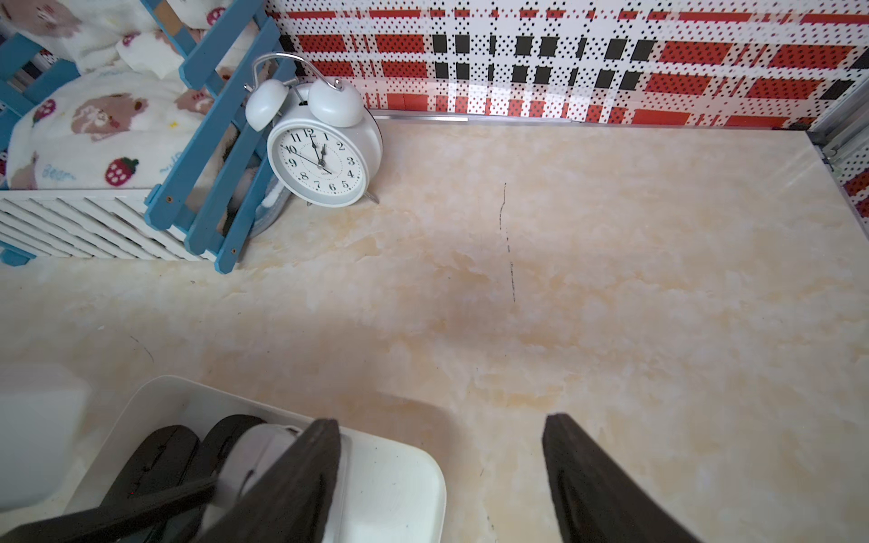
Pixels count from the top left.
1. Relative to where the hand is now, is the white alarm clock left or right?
left
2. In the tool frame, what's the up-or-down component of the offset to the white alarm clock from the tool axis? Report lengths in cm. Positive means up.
+5.1
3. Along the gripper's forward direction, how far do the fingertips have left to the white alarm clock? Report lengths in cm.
26.2
